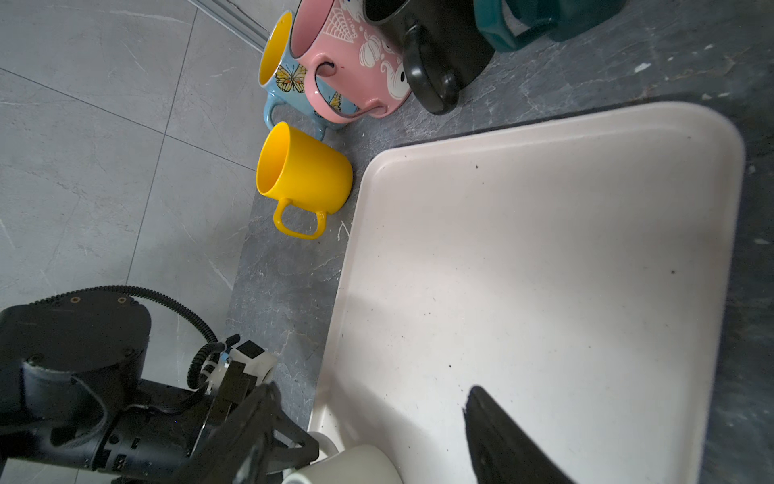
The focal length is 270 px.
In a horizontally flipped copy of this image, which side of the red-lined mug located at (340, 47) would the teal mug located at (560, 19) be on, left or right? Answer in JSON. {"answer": "left"}
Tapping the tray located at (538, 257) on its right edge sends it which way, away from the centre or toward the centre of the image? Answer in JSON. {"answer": "toward the centre"}
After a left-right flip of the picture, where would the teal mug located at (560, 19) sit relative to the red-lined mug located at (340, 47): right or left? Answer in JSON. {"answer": "left"}
